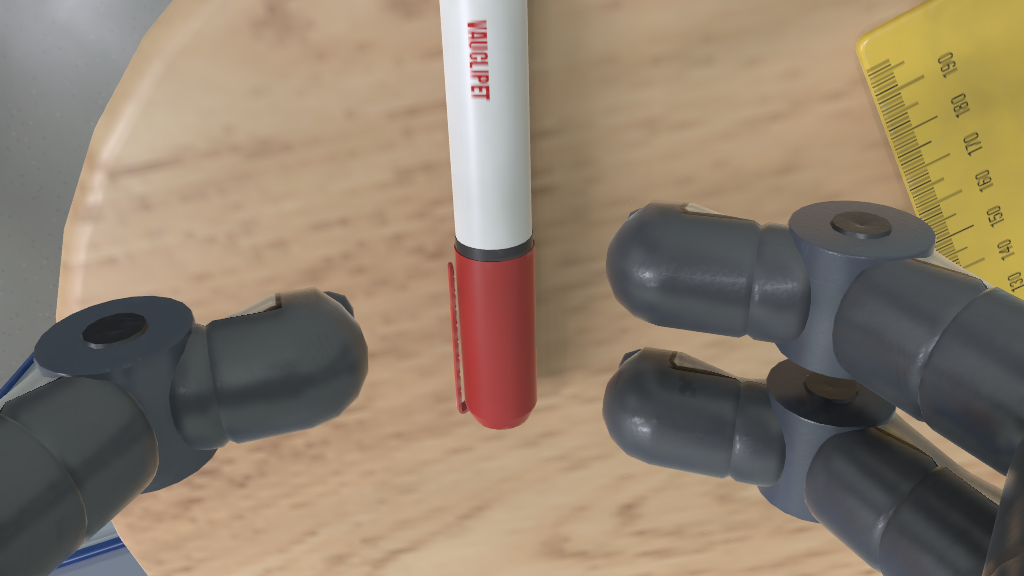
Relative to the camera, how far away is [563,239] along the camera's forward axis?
0.647ft

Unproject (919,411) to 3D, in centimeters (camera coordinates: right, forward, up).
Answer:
(4.3, 8.7, -1.3)

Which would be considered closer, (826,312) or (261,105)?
(826,312)

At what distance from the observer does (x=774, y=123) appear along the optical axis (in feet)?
0.60

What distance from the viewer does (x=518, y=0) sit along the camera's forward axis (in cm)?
15.5

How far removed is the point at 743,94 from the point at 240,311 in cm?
12.0

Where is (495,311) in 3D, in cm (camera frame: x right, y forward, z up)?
(-0.4, 18.3, -0.5)

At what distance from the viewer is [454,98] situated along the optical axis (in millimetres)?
164

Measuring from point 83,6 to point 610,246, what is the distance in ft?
2.76

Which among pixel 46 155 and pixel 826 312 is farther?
pixel 46 155

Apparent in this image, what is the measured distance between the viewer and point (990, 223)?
19.1 cm

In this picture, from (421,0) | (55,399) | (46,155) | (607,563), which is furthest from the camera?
(46,155)

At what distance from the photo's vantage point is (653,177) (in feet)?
0.62

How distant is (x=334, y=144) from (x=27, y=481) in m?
0.11

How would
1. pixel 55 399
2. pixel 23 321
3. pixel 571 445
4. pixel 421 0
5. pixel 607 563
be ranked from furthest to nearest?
pixel 23 321 > pixel 607 563 > pixel 571 445 > pixel 421 0 > pixel 55 399

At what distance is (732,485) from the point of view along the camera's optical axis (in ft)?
0.78

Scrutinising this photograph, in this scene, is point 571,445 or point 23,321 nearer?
point 571,445

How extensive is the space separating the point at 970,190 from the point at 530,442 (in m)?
0.12

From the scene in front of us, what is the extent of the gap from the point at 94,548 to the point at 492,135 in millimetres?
489

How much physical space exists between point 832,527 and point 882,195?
4.52 inches

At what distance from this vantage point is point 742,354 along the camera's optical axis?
0.704ft

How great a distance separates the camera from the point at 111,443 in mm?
91

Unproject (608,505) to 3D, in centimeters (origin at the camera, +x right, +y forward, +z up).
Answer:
(2.8, 24.0, -6.3)
